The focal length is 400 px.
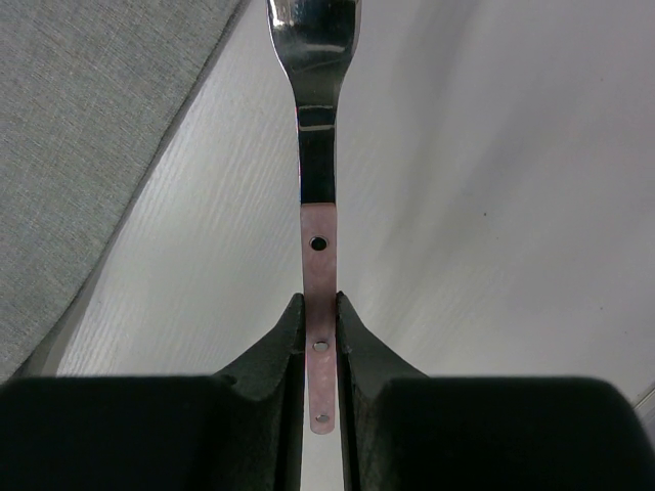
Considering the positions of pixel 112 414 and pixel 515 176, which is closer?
pixel 112 414

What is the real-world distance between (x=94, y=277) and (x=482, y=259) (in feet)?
0.713

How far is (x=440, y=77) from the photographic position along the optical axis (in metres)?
0.182

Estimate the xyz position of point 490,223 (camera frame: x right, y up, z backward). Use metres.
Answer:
(0.084, 0.012, -0.203)

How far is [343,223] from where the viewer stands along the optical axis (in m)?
0.208

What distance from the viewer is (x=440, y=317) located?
0.222 meters

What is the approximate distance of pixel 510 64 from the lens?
0.585 ft

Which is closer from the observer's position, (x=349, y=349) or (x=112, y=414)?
(x=112, y=414)

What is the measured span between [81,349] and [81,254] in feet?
0.216

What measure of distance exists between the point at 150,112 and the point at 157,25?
3.9cm

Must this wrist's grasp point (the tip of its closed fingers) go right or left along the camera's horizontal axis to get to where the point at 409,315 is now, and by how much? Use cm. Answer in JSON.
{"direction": "right", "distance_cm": 4.9}

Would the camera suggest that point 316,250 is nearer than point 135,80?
Yes

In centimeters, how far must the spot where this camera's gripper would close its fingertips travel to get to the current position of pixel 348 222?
6.9

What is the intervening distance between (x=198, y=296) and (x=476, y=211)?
6.24 inches

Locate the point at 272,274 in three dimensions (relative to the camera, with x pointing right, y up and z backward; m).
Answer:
(-0.029, -0.015, -0.221)

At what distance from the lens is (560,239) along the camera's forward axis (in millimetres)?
203

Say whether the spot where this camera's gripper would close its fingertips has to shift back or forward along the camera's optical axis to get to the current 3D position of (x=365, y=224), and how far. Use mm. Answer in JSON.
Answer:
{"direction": "forward", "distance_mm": 59}

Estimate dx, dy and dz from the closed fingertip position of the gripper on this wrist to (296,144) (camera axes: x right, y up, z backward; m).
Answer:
(-0.012, 0.071, -0.048)

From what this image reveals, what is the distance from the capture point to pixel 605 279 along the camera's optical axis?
0.208m

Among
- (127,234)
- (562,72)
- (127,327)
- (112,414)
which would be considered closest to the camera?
(112,414)

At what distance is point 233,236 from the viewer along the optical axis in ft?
0.706

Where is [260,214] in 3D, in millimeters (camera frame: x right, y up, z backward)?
(-34, 17, -210)

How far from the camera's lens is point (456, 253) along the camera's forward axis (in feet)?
0.687

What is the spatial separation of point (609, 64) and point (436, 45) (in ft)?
0.252

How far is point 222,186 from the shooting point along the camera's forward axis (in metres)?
0.206

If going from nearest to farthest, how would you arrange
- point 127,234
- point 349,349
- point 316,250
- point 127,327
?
point 349,349, point 316,250, point 127,234, point 127,327
